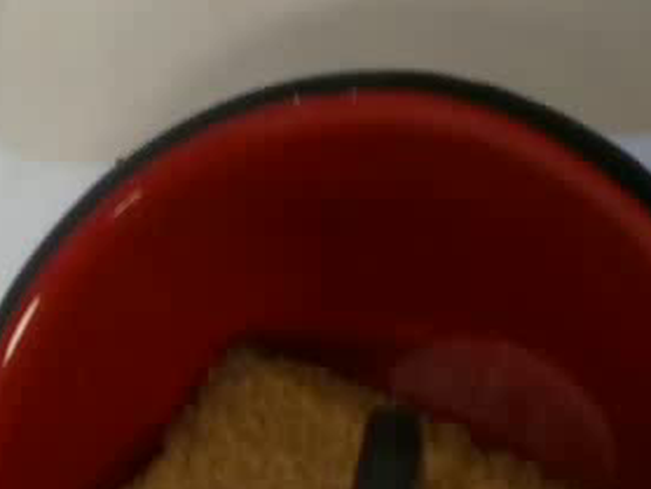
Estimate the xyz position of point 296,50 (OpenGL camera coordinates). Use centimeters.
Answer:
(-0.6, 4.2, -30.9)

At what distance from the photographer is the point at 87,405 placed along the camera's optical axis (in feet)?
0.892

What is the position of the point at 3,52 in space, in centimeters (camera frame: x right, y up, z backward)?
(-7.6, 4.6, -34.6)

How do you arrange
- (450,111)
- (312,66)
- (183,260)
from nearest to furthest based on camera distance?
(450,111) < (183,260) < (312,66)

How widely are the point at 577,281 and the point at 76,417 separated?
0.097 m

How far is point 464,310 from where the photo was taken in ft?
0.903

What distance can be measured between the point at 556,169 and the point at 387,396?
0.274ft

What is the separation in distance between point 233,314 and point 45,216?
72 millimetres

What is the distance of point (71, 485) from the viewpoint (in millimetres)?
272

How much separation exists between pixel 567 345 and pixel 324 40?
8.9cm

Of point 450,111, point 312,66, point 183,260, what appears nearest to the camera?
point 450,111

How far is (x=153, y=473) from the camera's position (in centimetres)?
27.2

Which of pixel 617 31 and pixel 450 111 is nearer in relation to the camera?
pixel 450 111

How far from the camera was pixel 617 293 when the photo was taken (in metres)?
0.231

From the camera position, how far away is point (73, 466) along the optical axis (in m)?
0.272

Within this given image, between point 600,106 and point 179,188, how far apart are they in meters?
0.084

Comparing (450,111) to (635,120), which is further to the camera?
(635,120)

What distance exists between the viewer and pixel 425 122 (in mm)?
229

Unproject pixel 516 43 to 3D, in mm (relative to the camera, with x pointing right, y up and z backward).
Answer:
(39, 41, -285)

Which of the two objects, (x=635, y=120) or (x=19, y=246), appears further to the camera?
(x=19, y=246)

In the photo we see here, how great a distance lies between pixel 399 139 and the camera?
23.6 centimetres

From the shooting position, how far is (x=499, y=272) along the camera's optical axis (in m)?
0.260
